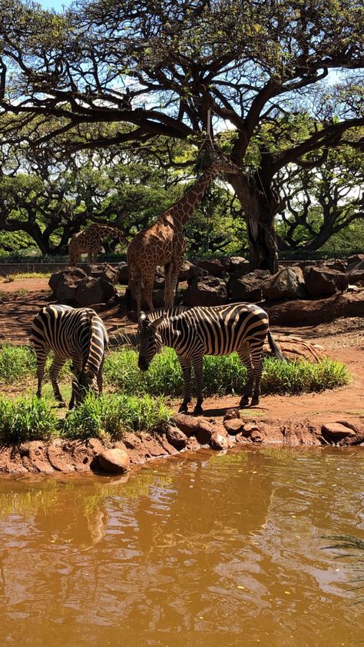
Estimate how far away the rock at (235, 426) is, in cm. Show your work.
Edge pixels: (223, 423), (244, 423)
True size ≈ 27.6 cm
Size in the image = 244 - 223 = 21 px
Focal length ≈ 650 px
Distance from the camera = focal length * true size / size in the image = 650 * 27.6 / 21 = 854.3 cm
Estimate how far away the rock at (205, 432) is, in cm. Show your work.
Edge pixels: (206, 420), (201, 444)
True size ≈ 30.3 cm
Size in the image = sqrt((206 - 201)^2 + (444 - 420)^2) = 25 px
Distance from the camera = focal length * true size / size in the image = 650 * 30.3 / 25 = 787.8 cm
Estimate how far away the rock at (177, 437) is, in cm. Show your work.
Edge pixels: (166, 428), (185, 446)
True size ≈ 32.9 cm
Size in the image = sqrt((185 - 166)^2 + (446 - 428)^2) = 26 px
Distance from the camera = focal length * true size / size in the image = 650 * 32.9 / 26 = 822.5 cm
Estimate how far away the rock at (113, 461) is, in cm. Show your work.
Edge pixels: (96, 460), (130, 460)
True size ≈ 36.1 cm
Size in the image = 130 - 96 = 34 px
Distance from the camera = focal length * true size / size in the image = 650 * 36.1 / 34 = 690.1 cm
